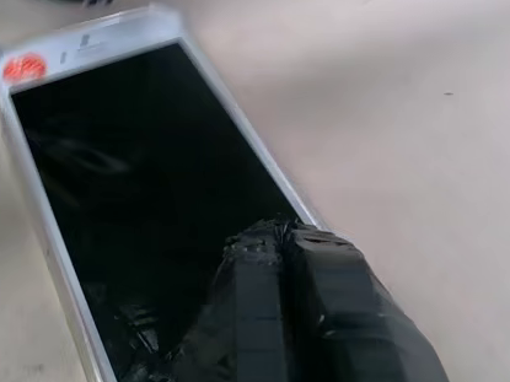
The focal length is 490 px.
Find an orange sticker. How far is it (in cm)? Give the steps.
Pixel: (22, 68)
Endpoints: (4, 70), (45, 64)
Size in pixels = √((45 - 4)² + (70 - 64)²) = 41 px
Actual size ≈ 1.3 cm
Depth = focal length · actual size / size in pixels = 490 · 1.3 / 41 = 15.5 cm
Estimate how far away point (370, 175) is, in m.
0.139
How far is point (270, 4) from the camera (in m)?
0.177
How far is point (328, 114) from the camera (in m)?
0.150
